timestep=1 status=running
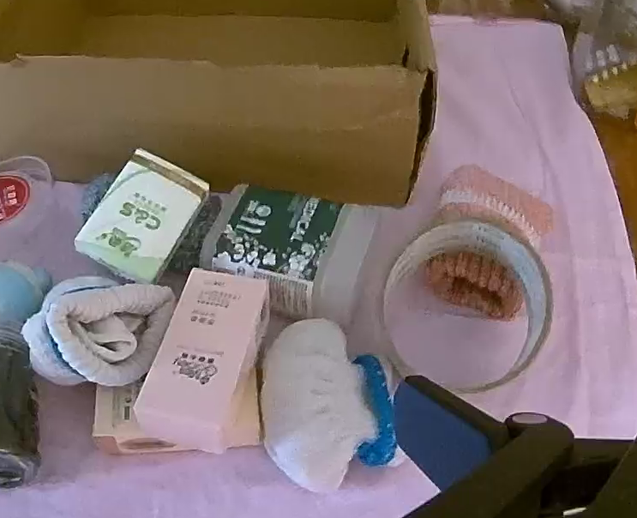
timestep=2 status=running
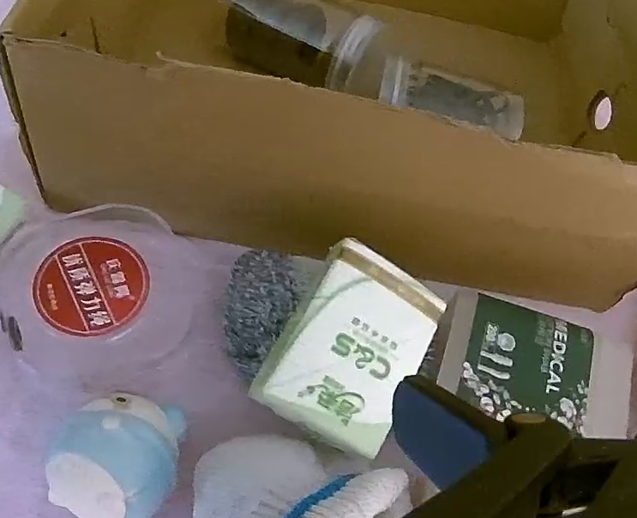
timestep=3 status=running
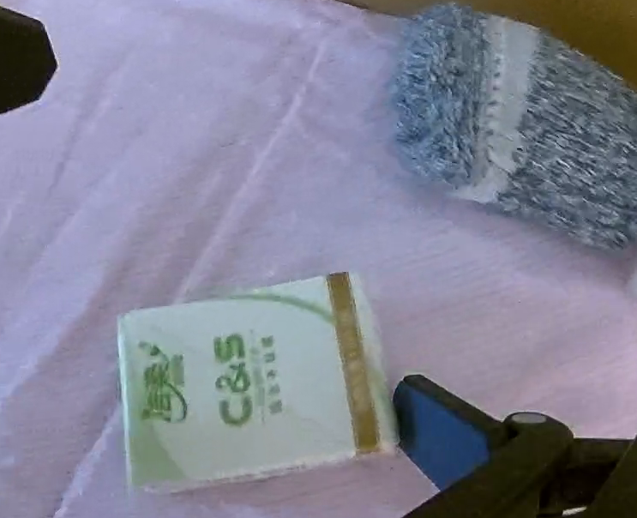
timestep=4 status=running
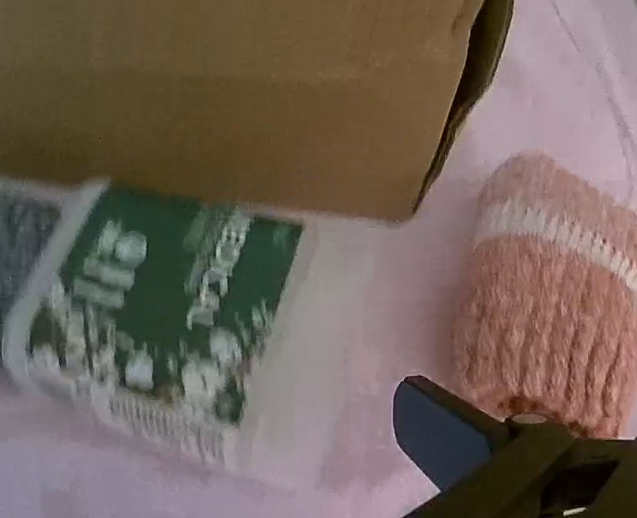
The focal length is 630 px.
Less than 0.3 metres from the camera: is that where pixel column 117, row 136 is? Yes
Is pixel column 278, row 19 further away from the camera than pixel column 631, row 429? No
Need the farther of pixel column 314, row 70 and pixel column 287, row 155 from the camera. Pixel column 287, row 155
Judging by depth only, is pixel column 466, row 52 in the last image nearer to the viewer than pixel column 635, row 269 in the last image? Yes
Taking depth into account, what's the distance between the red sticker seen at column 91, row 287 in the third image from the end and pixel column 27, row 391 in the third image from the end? 0.057 metres
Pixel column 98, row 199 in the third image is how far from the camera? 0.196 metres
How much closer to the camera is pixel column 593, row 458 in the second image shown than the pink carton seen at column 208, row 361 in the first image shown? 0.184 metres
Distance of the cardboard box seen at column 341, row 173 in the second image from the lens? 0.235 metres
